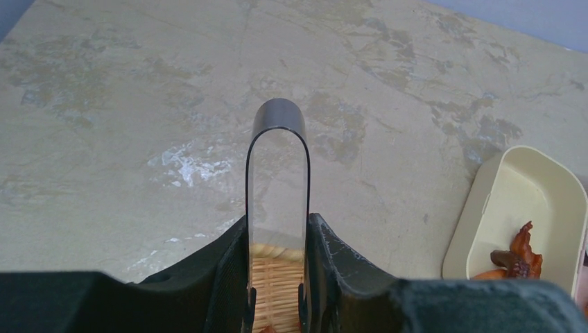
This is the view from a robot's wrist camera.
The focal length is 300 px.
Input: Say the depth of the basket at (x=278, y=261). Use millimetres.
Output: Maybe 242 millimetres.
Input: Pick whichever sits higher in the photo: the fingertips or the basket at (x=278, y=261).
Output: In the photo, the fingertips appear higher than the basket at (x=278, y=261).
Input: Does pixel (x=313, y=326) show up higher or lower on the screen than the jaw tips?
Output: Pixel (x=313, y=326) is lower in the photo.
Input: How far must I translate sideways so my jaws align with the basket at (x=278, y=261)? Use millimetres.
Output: Something like 8 millimetres left.
